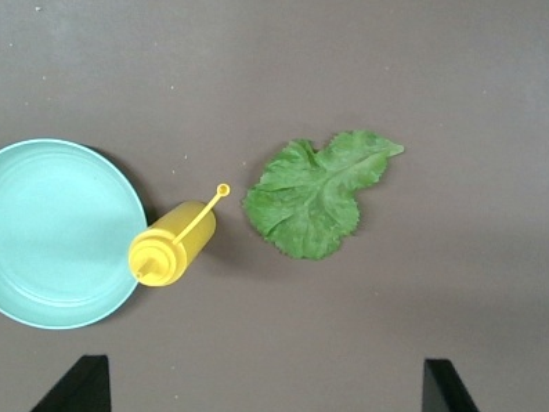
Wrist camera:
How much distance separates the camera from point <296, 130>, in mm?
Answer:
549 mm
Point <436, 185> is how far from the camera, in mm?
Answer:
550 mm
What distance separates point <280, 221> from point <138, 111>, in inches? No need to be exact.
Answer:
7 in
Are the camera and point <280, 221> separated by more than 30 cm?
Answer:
yes
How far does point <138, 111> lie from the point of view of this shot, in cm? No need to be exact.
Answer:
56 cm
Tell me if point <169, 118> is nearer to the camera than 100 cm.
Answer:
yes
